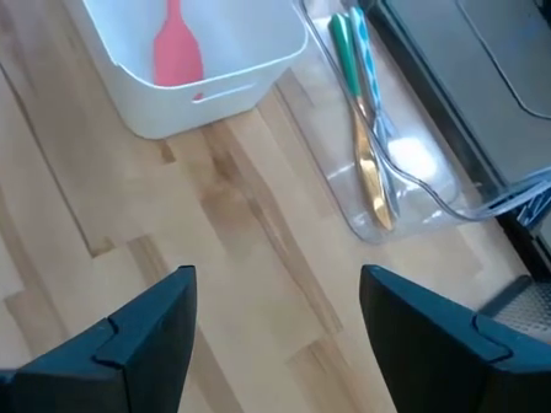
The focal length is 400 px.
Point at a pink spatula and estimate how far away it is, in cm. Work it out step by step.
Location: (176, 49)
Endpoints: (154, 44), (196, 41)
Apparent size = sqrt((196 - 154)^2 + (44 - 41)^2) = 42 px
True size ≈ 3.3 cm
Depth = focal length * true size / apparent size = 400 * 3.3 / 42 = 31.4 cm
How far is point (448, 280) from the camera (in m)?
0.362
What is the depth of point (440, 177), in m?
0.397
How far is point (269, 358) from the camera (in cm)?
28.9
